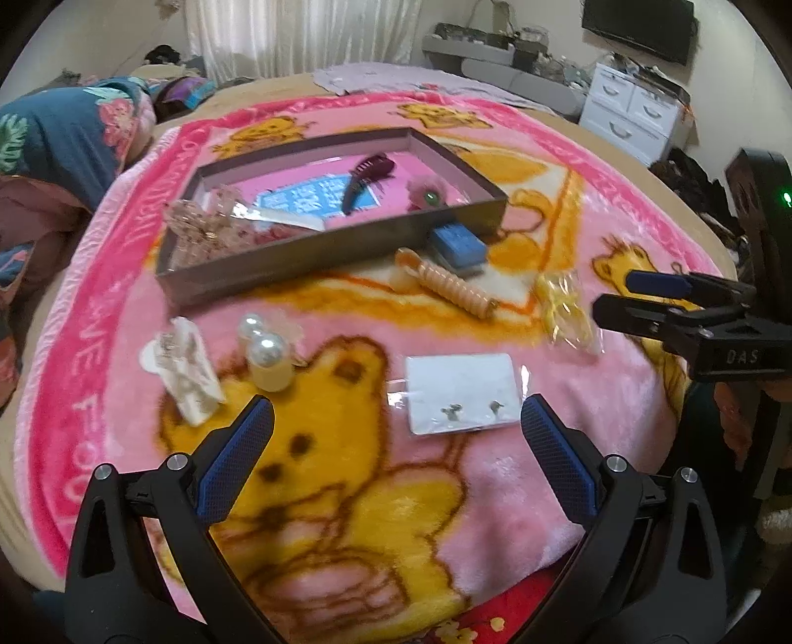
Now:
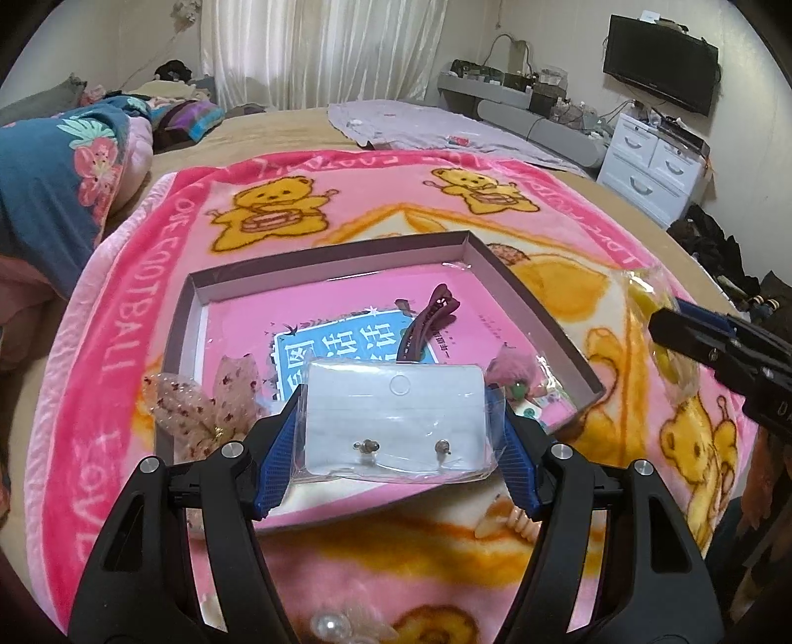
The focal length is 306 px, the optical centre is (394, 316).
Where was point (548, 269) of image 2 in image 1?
[488, 157]
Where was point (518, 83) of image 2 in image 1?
[500, 42]
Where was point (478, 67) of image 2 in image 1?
[462, 28]
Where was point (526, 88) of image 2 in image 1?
[508, 46]
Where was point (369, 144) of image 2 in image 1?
[345, 92]
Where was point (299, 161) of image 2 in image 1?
[284, 107]
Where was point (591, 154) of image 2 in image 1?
[570, 103]
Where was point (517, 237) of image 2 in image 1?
[464, 140]
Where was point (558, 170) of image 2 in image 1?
[525, 107]
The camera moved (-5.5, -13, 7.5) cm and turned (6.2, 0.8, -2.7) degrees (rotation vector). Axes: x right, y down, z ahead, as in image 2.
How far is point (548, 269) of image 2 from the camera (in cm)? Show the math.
In image 1: (488, 157)
Lens distortion: too large to triangulate
Depth ≈ 36.1 cm
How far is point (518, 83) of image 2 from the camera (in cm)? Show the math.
In image 1: (500, 42)
Lens distortion: too large to triangulate
Depth ≈ 174.3 cm
